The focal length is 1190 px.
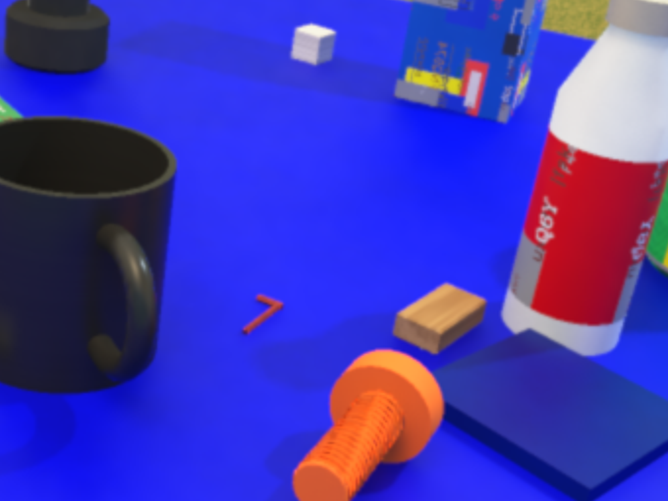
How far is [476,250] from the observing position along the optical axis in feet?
2.009

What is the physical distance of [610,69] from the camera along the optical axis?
0.486m

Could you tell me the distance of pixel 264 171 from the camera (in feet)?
2.176

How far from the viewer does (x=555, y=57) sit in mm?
979

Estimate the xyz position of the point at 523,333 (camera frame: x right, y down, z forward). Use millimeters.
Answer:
(81, 35, 522)

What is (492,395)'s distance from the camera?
0.470 metres

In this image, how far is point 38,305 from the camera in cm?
41.7

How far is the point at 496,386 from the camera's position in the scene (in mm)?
478

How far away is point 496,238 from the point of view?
630 mm

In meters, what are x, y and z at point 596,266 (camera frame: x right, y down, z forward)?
(0.109, 0.007, 0.510)

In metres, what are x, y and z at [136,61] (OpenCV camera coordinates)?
(-0.135, -0.129, 0.808)

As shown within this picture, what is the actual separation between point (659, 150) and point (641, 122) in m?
0.016

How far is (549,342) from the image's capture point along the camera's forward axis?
51.8 cm
